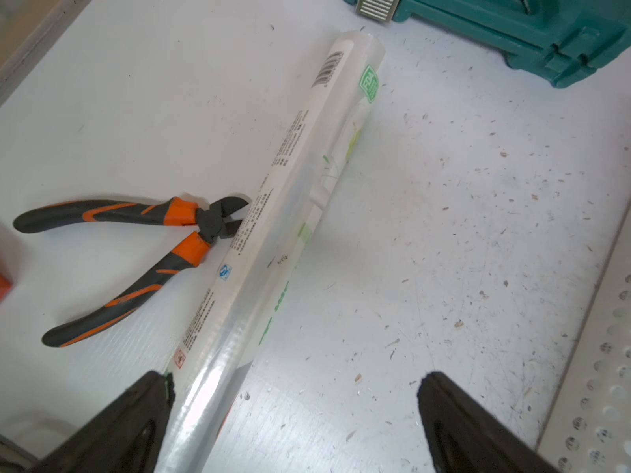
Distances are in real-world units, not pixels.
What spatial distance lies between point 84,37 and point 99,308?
0.685 feet

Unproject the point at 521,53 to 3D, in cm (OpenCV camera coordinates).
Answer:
(17.9, -15.0, 24.5)

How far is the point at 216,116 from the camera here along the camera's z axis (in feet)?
0.70

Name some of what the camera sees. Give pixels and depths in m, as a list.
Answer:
- diagonal cutting pliers (191, 249): 0.181 m

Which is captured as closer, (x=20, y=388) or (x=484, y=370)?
(x=20, y=388)

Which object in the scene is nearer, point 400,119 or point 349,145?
point 349,145

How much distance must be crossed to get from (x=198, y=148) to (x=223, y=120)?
3.0cm

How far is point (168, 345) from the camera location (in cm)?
18.6

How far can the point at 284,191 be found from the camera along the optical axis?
0.557 ft

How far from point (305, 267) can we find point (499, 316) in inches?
6.64

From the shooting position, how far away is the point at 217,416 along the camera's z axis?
152mm

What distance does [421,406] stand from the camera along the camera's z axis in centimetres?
10.2

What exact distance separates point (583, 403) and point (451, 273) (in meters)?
0.12

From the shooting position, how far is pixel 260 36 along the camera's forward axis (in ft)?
0.75

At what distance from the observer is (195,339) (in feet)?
0.53

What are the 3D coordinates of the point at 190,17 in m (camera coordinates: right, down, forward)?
(-0.109, -0.178, 0.221)

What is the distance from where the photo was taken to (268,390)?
19.6 cm

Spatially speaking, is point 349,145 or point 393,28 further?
point 393,28
